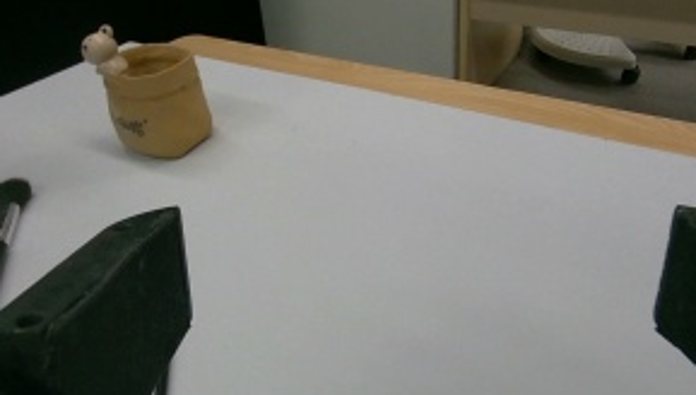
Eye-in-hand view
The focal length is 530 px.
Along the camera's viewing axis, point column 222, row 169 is 0.431 m out.
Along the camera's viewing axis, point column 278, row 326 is 0.295 m out.
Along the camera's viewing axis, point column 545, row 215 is 0.347 m out.
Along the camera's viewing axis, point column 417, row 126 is 0.460 m out.
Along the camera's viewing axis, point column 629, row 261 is 0.305 m out.
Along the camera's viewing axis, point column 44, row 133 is 0.514 m out.
